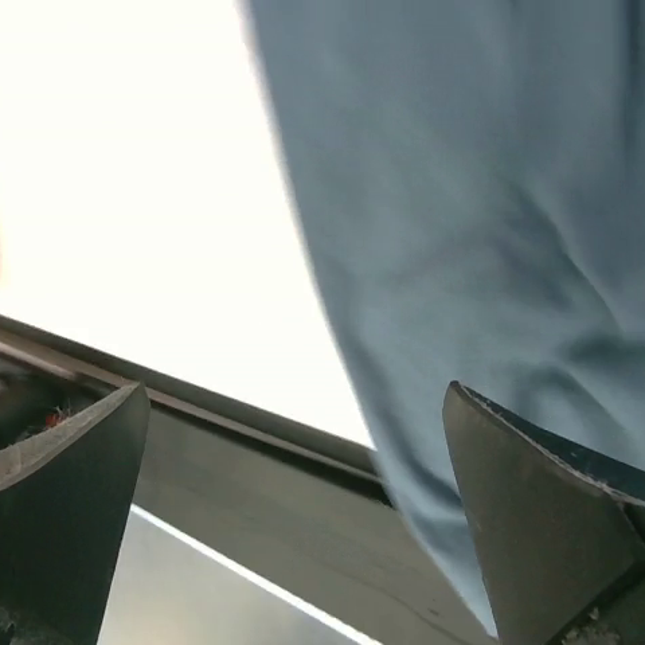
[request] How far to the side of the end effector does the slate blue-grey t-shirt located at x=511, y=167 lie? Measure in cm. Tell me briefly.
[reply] Roughly 9.1 centimetres right.
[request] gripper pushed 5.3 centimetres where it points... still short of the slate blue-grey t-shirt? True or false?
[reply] True
